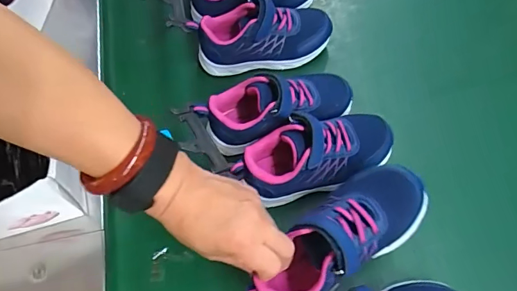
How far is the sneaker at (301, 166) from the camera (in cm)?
44.0
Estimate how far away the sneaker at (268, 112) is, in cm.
46.3
